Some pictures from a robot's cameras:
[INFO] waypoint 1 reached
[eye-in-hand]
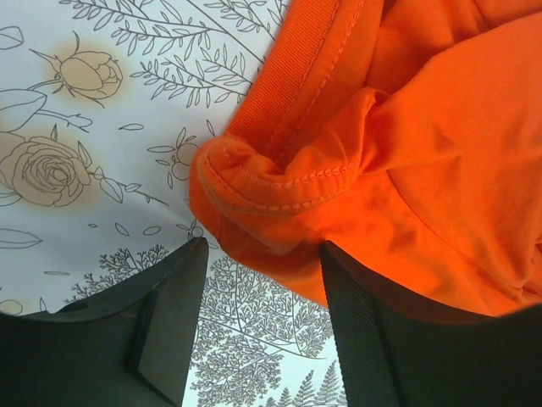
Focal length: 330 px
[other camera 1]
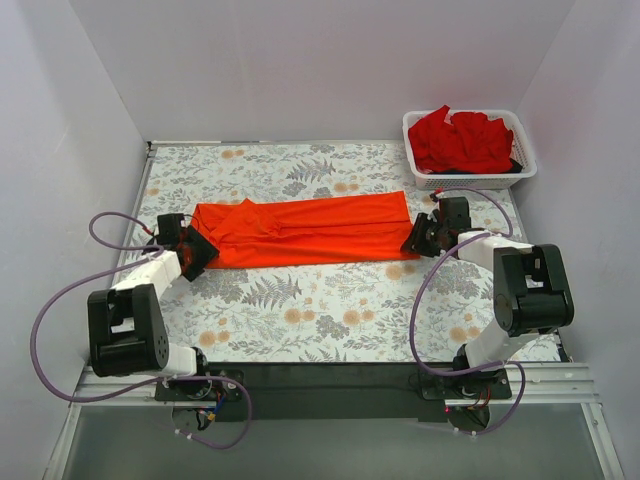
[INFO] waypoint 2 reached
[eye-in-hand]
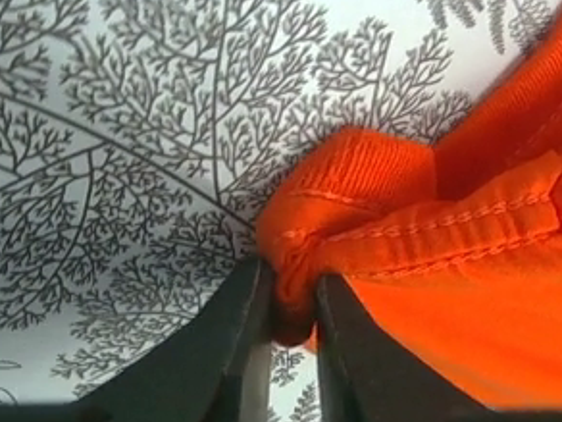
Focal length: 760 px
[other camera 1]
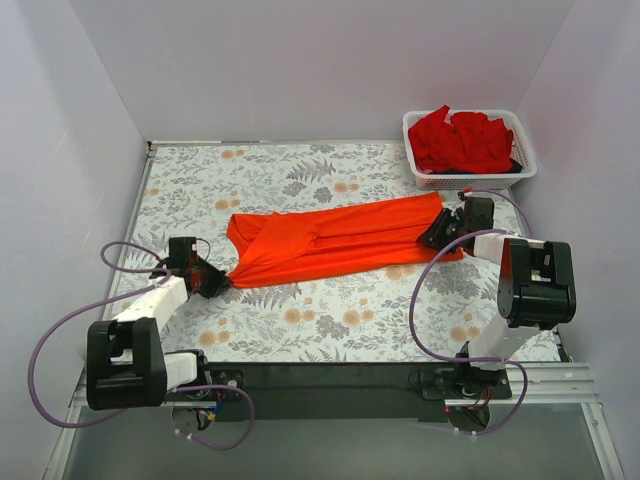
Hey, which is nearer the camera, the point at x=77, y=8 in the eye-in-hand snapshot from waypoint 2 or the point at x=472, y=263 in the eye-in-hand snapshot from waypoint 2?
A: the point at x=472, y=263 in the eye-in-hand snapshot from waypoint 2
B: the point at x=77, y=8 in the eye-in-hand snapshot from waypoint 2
B
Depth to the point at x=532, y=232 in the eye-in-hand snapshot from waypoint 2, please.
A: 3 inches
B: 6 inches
B
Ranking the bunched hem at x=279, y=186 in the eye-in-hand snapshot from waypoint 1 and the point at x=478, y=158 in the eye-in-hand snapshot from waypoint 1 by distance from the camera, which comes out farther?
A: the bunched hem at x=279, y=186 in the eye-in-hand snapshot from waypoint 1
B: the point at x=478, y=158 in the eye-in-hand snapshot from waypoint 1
B
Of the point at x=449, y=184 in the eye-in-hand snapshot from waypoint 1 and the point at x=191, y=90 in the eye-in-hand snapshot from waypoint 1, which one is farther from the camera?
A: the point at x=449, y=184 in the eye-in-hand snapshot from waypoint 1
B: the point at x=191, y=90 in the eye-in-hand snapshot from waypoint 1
A
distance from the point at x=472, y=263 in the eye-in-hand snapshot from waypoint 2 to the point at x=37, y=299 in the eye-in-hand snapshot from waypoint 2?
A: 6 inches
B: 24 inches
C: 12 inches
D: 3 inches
D
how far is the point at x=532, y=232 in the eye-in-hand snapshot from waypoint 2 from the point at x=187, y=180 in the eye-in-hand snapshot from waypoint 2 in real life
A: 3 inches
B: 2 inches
A
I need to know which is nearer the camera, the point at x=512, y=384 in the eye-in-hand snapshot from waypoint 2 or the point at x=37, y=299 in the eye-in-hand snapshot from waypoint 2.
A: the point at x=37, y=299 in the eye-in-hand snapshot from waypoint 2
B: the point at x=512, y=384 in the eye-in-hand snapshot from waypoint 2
A
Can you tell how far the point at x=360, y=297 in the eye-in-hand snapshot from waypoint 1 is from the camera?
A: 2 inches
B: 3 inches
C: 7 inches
B
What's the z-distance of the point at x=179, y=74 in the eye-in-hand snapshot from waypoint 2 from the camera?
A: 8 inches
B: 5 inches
B
